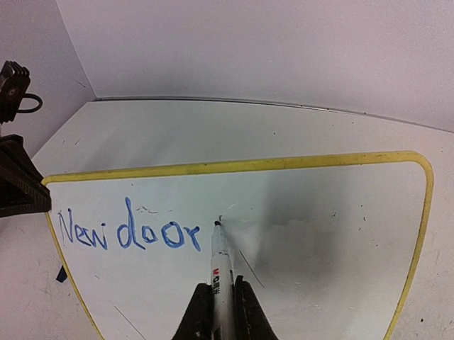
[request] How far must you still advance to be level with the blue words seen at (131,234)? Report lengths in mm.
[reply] 66 millimeters
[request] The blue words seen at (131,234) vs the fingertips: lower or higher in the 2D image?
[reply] Higher
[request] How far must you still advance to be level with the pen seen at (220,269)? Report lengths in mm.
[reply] 10 millimeters
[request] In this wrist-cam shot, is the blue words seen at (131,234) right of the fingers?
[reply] No
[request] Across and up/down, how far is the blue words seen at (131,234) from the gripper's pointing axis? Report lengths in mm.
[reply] Left by 67 millimeters and down by 25 millimeters
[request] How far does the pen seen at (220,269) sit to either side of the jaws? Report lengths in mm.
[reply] Left by 3 millimeters
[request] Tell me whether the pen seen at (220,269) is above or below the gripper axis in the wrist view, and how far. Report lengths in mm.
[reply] Up by 5 millimeters
